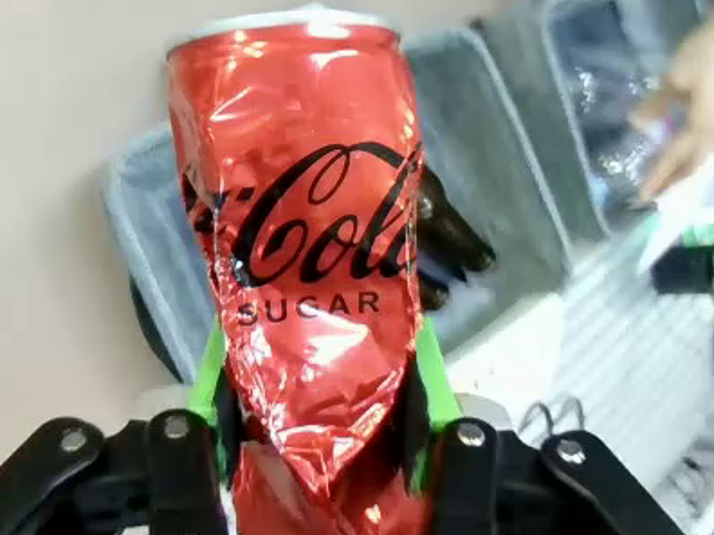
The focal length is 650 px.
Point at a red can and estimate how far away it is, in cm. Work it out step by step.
Location: (291, 105)
Edge pixels: (278, 14), (346, 466)
Apparent span = √((346 − 278)² + (466 − 14)²) = 457 px
Actual span ≈ 8.9 cm
Depth = focal length × actual span ÷ apparent span = 650 × 8.9 ÷ 457 = 12.7 cm
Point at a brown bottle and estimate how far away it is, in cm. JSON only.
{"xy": [446, 236], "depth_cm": 48.1}
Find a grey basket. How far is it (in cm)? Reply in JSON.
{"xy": [485, 168], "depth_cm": 50.3}
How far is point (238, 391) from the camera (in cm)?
12.5
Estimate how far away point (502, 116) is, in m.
0.458
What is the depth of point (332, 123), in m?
0.119
